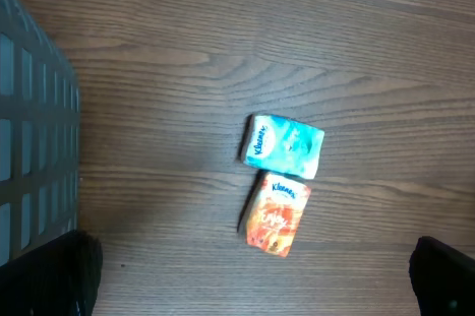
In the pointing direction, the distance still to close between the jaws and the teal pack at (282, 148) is 217 mm.
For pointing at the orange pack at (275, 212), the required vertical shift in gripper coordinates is down.
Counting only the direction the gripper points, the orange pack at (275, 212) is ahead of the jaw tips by 190 mm.
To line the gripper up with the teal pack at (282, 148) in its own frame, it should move 29 mm to the right and 85 mm down.
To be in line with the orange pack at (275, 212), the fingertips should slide 22 mm to the right.
